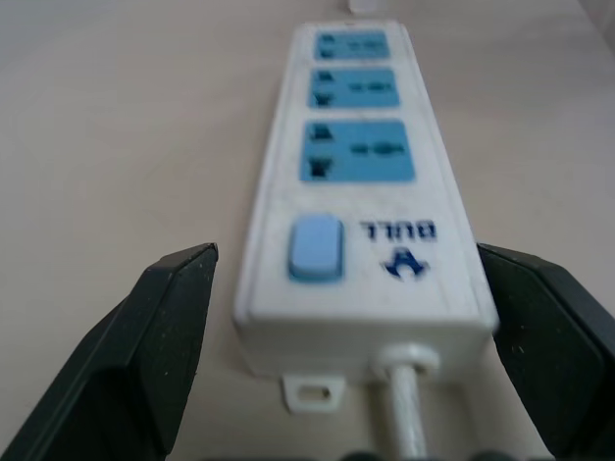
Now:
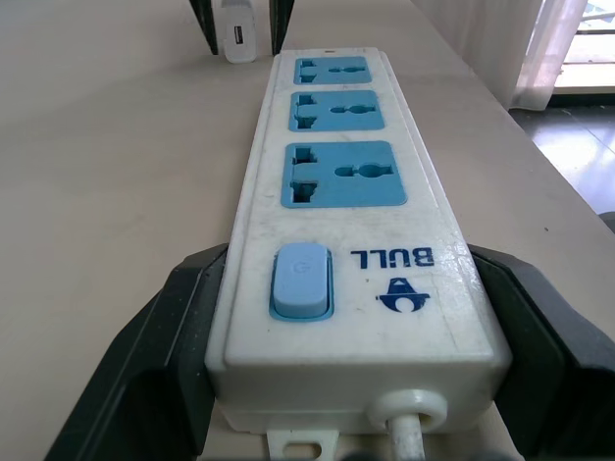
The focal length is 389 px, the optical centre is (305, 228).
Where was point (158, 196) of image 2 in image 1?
hidden
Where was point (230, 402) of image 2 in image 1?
on the gripper
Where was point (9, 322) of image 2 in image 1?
[167, 227]
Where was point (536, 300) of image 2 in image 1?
on the gripper
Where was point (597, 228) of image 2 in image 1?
out of view
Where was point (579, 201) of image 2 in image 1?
out of view
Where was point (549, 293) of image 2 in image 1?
on the gripper
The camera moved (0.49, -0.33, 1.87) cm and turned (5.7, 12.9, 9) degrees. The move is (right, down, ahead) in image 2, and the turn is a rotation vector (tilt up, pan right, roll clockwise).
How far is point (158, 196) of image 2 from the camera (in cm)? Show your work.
Same point in image 1: hidden, so can't triangulate
Depth by eye ≈ 15.5 cm
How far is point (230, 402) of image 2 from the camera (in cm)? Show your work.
Same point in image 1: it moves with the camera, so can't triangulate
Depth by eye ≈ 7.6 cm
